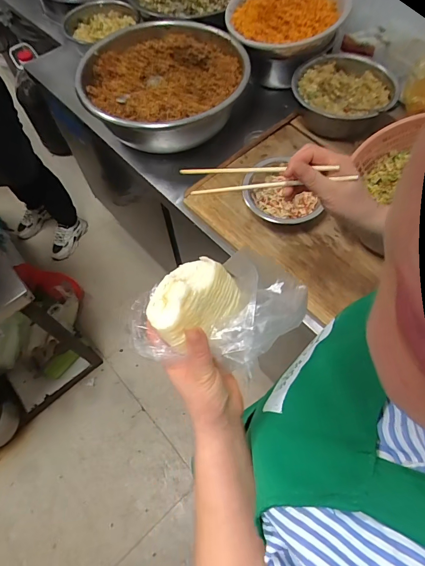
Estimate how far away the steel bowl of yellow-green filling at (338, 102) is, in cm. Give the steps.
Edges: (292, 91), (399, 91)
Physical span ≈ 27.7 cm
Span in pixels = 399 - 292 = 107 px
Focal length ≈ 350 px
Depth = focal length × physical span / span in pixels = 350 × 27.7 / 107 = 90.6 cm
